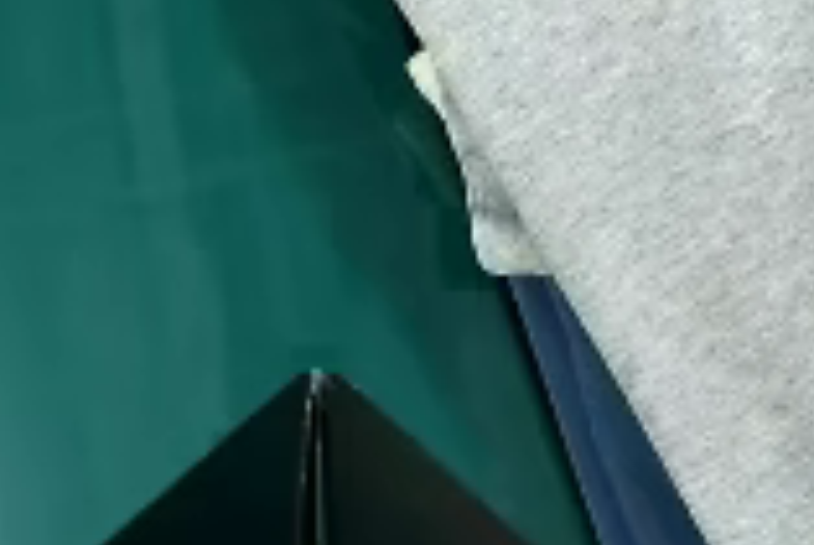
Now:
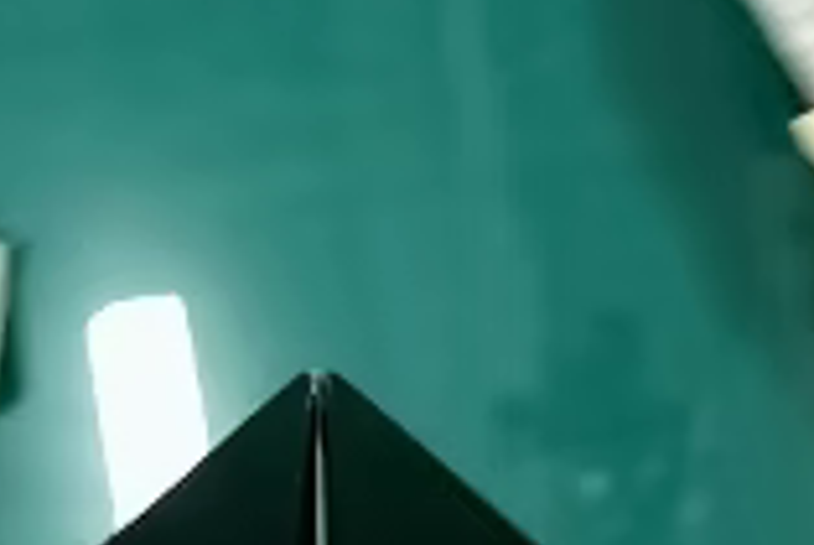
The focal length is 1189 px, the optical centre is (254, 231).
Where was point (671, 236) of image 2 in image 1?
[304, 187]
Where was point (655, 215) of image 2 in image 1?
[289, 168]
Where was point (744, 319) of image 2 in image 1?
[374, 265]
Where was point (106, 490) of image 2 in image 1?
out of view
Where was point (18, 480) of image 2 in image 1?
out of view
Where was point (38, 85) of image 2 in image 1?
out of view
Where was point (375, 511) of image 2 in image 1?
on the gripper
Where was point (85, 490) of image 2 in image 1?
out of view
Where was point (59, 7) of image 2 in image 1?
out of view
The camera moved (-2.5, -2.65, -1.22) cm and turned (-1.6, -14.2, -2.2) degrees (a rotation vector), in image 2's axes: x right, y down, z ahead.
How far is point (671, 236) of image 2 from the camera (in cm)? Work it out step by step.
Same point in image 1: (304, 187)
Lens distortion: small
Corrected for the turn = (304, 187) rotated by (1.6, 14.2, 2.2) degrees = (611, 159)
Parallax in y = 159 - 236 = -77 px
Pixels from centre = 159 - 231 = -72 px
Depth = (focal length * move down - pixels from centre * move ahead) / parallax = (1189 * (-2.65) - (-72) * (-1.22)) / (-77) = (-3150.85 - 87.84) / (-77) = -3238.69 / (-77) = 42.1 cm
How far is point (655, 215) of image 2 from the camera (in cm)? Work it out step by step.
Same point in image 1: (289, 168)
Lens distortion: small
Corrected for the turn = (289, 168) rotated by (1.6, 14.2, 2.2) degrees = (596, 139)
Parallax in y = 139 - 215 = -76 px
Pixels from centre = 139 - 231 = -92 px
Depth = (focal length * move down - pixels from centre * move ahead) / parallax = (1189 * (-2.65) - (-92) * (-1.22)) / (-76) = (-3150.85 - 112.24) / (-76) = -3263.09 / (-76) = 42.9 cm
